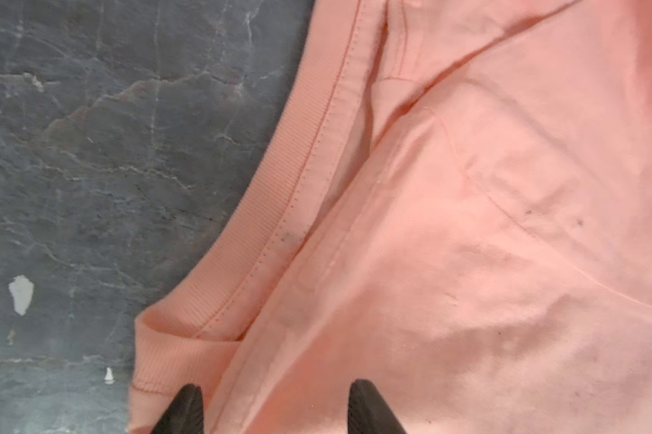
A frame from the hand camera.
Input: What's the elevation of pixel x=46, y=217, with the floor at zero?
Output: Its height is 0.0 in.
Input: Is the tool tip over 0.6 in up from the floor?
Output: yep
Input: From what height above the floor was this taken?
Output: It's 4.9 in up.
